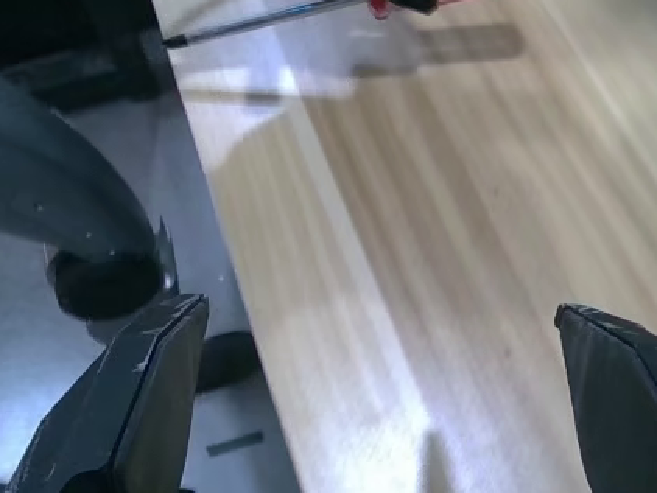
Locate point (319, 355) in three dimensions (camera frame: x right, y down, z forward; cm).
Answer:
(-0.4, 4.5, 25.1)

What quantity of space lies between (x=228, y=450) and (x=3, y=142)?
55.9 cm

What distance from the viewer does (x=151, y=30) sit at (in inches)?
44.60

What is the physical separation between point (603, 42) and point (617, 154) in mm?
67

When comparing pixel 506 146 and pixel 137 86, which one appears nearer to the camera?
pixel 506 146

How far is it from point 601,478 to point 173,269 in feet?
1.70

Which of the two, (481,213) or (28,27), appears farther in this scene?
(28,27)

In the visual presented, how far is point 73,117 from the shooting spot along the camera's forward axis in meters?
1.06

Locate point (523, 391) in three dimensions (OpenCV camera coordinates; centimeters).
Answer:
(7.9, 5.8, 24.3)

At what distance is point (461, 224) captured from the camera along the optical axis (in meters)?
0.27

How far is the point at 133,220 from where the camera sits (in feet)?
1.64

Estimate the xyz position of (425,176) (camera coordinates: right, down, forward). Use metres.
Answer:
(0.044, -0.032, 0.283)

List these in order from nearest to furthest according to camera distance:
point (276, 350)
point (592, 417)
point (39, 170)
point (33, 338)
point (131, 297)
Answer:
point (592, 417), point (276, 350), point (39, 170), point (131, 297), point (33, 338)

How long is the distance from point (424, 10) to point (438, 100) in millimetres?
49

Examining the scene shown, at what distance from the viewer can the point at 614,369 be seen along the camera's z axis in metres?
0.10

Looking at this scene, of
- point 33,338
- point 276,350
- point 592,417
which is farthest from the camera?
point 33,338

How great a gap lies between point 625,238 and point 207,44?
21.9 centimetres

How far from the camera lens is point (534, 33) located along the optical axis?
12.48 inches

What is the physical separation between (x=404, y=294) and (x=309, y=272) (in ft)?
0.14

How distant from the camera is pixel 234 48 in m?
0.31

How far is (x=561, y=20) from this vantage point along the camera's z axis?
32.0 centimetres

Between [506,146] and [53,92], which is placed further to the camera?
[53,92]

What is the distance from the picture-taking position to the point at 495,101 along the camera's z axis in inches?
11.79
